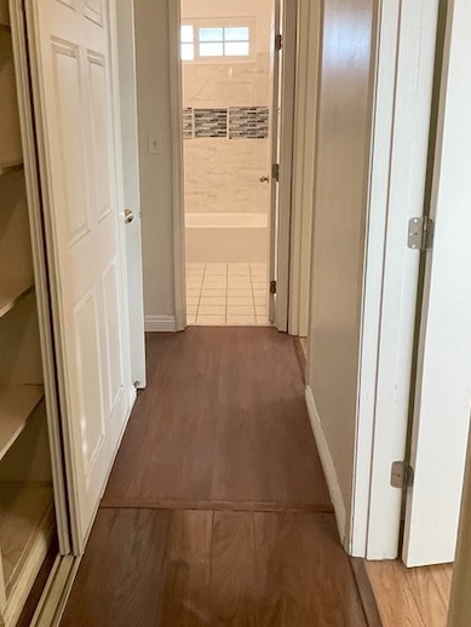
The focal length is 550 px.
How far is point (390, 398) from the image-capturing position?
1721 millimetres

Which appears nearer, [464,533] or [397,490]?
[464,533]

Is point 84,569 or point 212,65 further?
point 212,65

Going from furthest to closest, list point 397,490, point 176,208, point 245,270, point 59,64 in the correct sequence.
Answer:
point 245,270, point 176,208, point 397,490, point 59,64

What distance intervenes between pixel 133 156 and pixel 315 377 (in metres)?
1.34

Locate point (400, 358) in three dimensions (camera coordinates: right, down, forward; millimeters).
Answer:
(481, 126, 1678)

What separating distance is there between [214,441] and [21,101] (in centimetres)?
166

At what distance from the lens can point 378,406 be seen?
1.73 m

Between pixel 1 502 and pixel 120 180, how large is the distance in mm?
1327

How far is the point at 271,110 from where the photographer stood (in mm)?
3423

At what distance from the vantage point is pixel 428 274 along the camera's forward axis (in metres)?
1.55

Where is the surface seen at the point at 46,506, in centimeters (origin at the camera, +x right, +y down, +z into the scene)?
(-65, 66, 197)

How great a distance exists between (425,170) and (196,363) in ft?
6.60

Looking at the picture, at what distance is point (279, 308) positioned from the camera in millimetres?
3673

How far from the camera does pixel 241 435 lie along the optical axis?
2.58 meters

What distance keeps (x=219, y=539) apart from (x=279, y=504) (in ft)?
0.91

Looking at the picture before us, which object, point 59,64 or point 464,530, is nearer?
point 464,530

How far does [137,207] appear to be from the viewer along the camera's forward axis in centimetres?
269

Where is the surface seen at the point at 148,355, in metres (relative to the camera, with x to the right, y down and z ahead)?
(-0.53, 0.24, 3.35)

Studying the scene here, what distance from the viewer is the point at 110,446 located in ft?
7.58

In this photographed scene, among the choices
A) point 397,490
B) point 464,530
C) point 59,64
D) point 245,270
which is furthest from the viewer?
point 245,270

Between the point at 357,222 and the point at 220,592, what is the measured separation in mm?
1198

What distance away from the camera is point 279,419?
2.71m
